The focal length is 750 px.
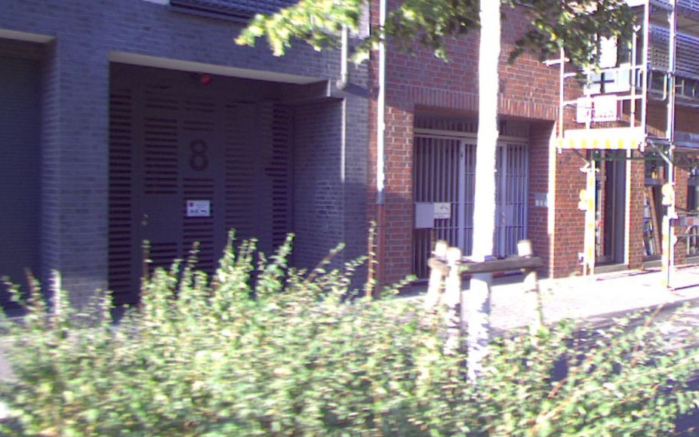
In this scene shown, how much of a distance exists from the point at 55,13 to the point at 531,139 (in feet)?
25.8

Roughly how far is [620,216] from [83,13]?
10.0 metres

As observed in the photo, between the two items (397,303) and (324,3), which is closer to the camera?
(324,3)

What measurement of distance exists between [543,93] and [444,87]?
7.28ft

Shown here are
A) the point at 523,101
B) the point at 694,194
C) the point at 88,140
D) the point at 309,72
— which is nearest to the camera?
the point at 88,140

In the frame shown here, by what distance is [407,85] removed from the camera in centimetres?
1059

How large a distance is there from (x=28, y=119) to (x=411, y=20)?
540 cm

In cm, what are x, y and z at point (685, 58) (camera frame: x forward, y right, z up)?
(1267, 603, 278)

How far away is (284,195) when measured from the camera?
11.1 metres

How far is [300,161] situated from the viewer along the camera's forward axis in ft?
35.9

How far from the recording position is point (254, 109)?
1067cm

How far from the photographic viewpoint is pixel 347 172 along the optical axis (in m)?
10.1

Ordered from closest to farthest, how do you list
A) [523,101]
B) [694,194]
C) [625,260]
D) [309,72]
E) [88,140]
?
1. [88,140]
2. [309,72]
3. [523,101]
4. [625,260]
5. [694,194]

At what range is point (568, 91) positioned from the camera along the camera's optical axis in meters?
12.6

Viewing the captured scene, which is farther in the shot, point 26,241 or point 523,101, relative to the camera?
point 523,101

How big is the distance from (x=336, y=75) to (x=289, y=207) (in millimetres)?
2120

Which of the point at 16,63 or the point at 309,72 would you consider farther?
the point at 309,72

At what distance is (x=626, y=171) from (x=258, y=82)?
7.34 meters

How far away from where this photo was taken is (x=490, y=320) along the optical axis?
8.51 m

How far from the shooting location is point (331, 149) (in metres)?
10.3

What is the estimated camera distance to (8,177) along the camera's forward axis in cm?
846

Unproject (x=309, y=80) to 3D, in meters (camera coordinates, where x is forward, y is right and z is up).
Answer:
(10.29, -0.51, 1.80)

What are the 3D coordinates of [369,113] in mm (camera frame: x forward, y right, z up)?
(10239, 296, 1375)
